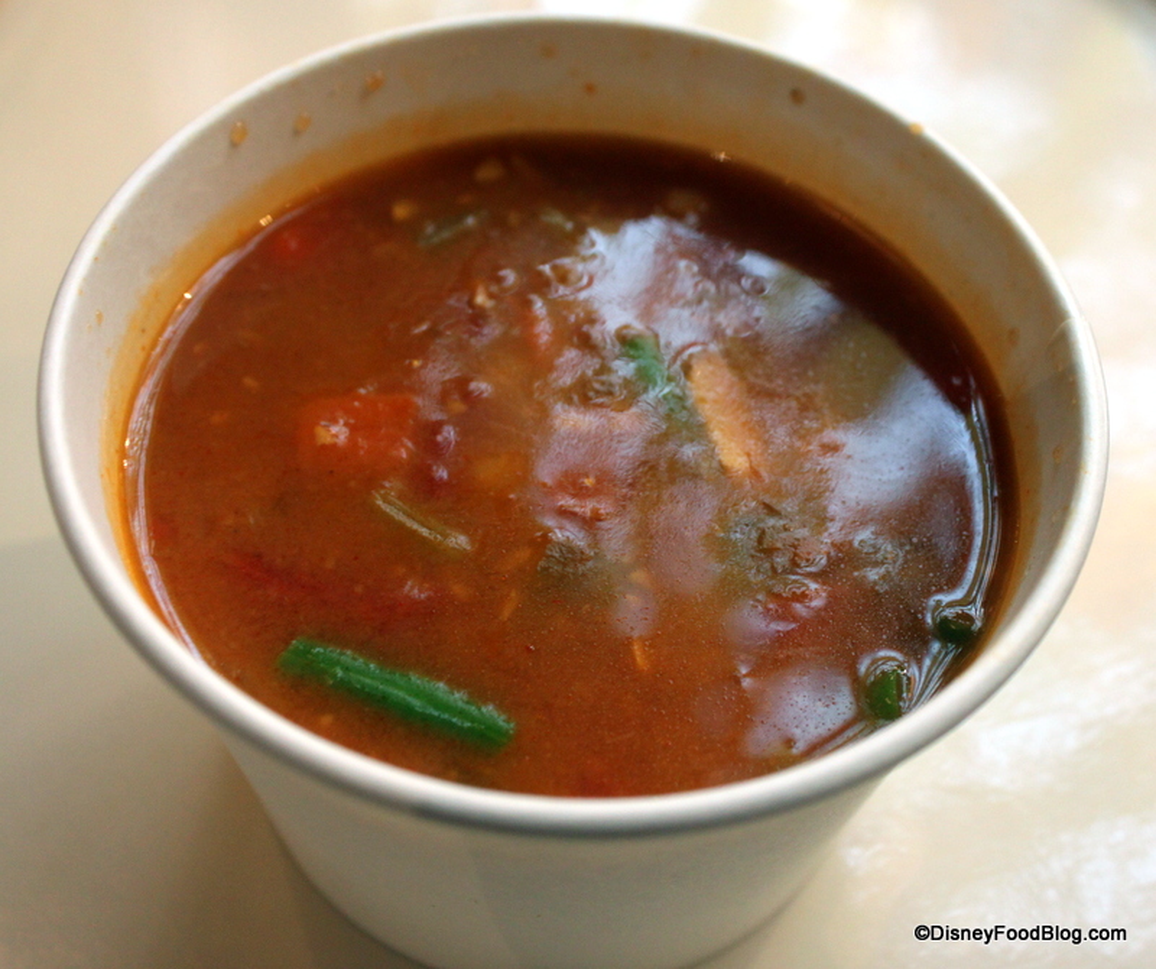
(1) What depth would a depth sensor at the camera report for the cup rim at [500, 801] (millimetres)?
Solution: 133 mm.
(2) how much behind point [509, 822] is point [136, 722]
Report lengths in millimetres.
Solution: 57 mm.
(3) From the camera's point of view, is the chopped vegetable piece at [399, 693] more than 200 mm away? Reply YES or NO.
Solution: NO.
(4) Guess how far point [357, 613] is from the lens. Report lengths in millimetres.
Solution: 173 mm.
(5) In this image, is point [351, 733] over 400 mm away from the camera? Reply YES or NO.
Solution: NO.
